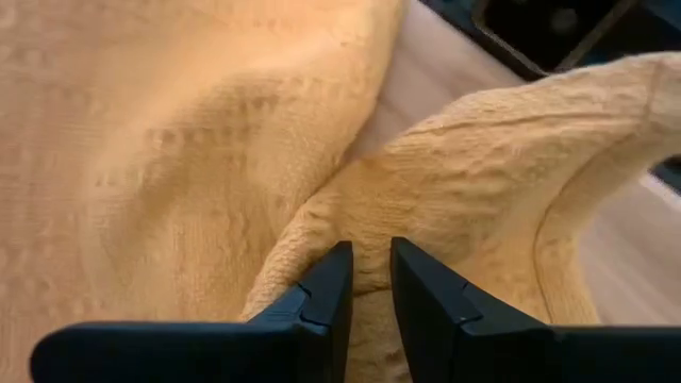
The spot at pixel (495, 196) sits 116 mm from the camera.
From the viewpoint of this photo, the spot at pixel (614, 215) is 135 mm away.
Looking at the spot at pixel (153, 192) and the spot at pixel (393, 73), the one further back is the spot at pixel (393, 73).
The distance between the camera and the spot at pixel (398, 184) comes out to 121 mm.
The real-world distance between the spot at pixel (614, 215) and the spot at pixel (180, 203) is approximately 171 mm.
